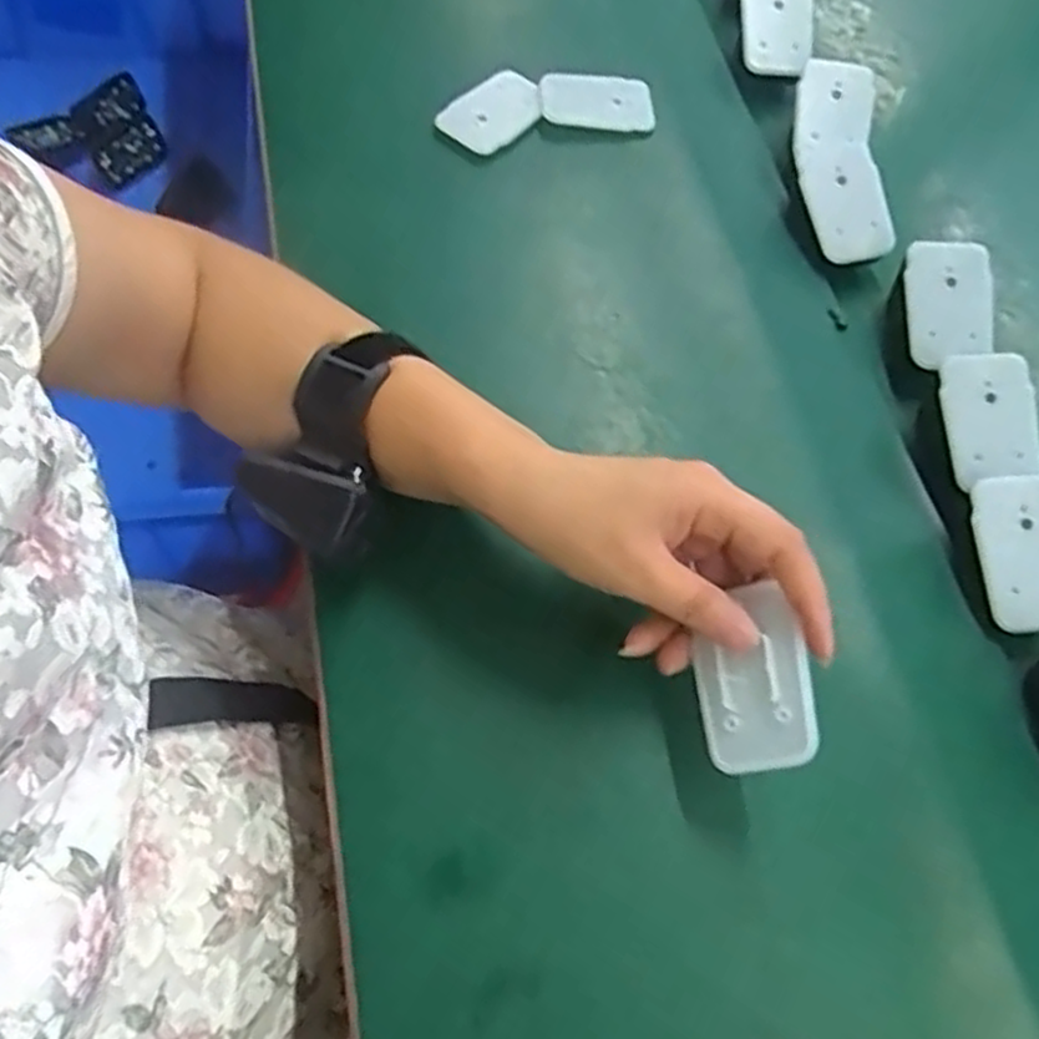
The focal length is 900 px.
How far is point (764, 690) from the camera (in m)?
0.338
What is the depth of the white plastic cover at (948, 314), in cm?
47.2
